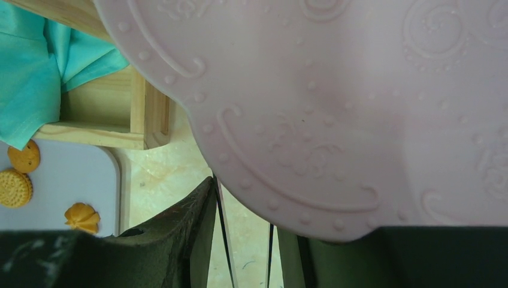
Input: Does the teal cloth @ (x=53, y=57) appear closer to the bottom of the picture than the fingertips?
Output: No.
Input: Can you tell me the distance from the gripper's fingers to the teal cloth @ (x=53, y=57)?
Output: 10.8 inches.
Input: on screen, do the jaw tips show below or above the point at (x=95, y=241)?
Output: Above.
